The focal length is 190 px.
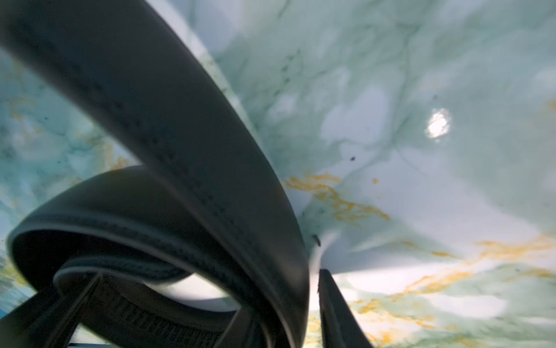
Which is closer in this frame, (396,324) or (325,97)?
(325,97)

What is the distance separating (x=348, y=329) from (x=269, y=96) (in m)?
0.070

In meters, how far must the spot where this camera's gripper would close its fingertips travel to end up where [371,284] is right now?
0.040

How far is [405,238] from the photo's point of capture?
3.08 inches

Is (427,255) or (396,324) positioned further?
(396,324)

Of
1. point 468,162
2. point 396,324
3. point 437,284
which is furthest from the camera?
point 396,324

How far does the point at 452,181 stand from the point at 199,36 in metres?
0.092

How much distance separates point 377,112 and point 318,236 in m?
0.055

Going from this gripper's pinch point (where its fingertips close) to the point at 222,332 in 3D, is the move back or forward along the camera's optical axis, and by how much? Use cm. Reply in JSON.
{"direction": "forward", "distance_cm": 4.6}

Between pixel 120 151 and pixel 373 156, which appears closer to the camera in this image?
pixel 373 156

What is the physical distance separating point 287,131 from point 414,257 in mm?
72

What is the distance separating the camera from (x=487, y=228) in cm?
6.9

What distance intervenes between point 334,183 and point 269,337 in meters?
0.054

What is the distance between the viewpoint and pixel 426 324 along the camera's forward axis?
10.0cm

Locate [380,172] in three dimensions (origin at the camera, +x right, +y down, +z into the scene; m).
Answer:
(0.032, 0.001, 0.068)

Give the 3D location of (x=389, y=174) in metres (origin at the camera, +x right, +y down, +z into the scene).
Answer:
(0.035, 0.001, 0.067)

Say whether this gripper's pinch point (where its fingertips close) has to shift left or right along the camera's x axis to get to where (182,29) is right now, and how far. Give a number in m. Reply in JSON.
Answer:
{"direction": "left", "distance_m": 0.034}

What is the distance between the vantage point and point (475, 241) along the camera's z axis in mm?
72

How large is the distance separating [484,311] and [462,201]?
0.062m

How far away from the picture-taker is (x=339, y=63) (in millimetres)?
55

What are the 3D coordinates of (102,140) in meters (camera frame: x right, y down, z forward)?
(-0.087, -0.013, 0.091)

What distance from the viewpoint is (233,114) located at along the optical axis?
0.215 ft

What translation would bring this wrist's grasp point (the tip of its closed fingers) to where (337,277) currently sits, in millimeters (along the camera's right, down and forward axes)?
(24, 0, 4)

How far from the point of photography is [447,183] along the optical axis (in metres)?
0.064

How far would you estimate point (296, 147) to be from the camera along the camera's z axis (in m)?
0.070

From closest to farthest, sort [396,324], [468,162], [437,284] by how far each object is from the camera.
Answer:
1. [468,162]
2. [437,284]
3. [396,324]

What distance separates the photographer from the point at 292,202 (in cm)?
8.2
